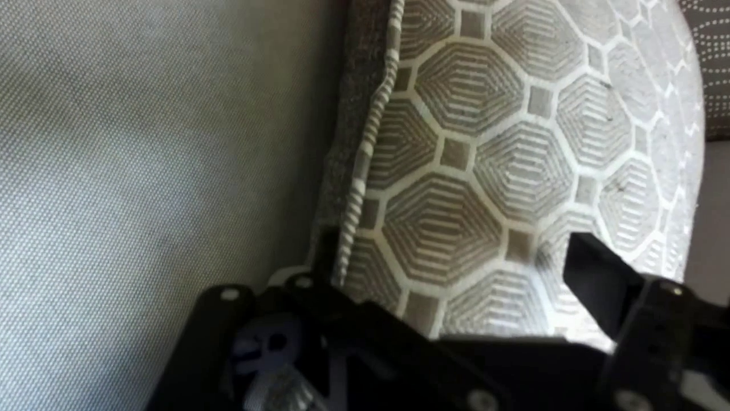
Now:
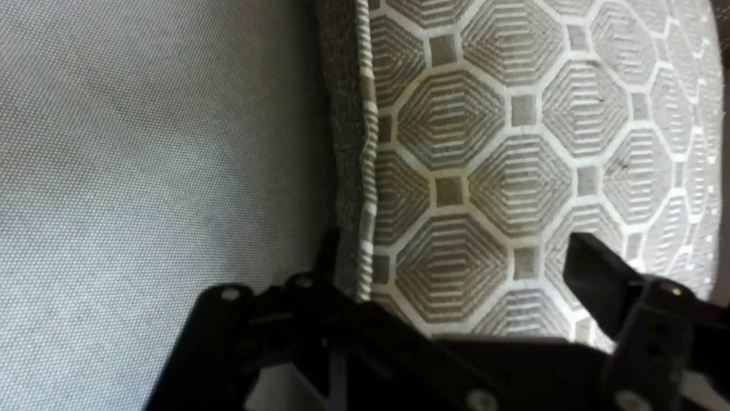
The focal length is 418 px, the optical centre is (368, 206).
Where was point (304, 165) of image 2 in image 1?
[281, 192]
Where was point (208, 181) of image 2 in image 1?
[170, 197]
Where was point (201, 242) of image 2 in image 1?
[149, 267]
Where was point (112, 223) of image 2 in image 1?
[45, 235]
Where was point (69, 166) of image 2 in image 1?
[3, 163]
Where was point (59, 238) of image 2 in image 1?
out of view
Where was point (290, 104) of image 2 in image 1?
[276, 122]
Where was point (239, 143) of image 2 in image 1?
[213, 159]
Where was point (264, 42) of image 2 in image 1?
[259, 51]
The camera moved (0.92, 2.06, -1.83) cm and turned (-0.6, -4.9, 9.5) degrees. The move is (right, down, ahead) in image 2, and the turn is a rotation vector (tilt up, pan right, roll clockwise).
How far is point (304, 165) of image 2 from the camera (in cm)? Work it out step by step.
In image 1: (281, 192)
Lens distortion: small
With the camera's turn undone = (281, 192) rotated by (0.6, 4.9, -9.5) degrees = (316, 199)
Disparity in y = 199 − 165 = 34 px
Pixels from centre = 199 − 206 = -7 px
Depth = (focal length × move down − pixels from centre × move ahead) / disparity = (418 × 2.06 − (-7) × (-1.83)) / 34 = (861.08 − 12.81) / 34 = 848.27 / 34 = 24.9 cm
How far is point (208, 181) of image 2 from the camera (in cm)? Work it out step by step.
In image 1: (170, 197)
Lens distortion: small
With the camera's turn undone = (170, 197) rotated by (0.6, 4.9, -9.5) degrees = (213, 222)
Disparity in y = 222 − 181 = 41 px
Pixels from centre = 222 − 206 = 16 px
Depth = (focal length × move down − pixels from centre × move ahead) / disparity = (418 × 2.06 − 16 × (-1.83)) / 41 = (861.08 − (-29.28)) / 41 = 890.36 / 41 = 21.7 cm
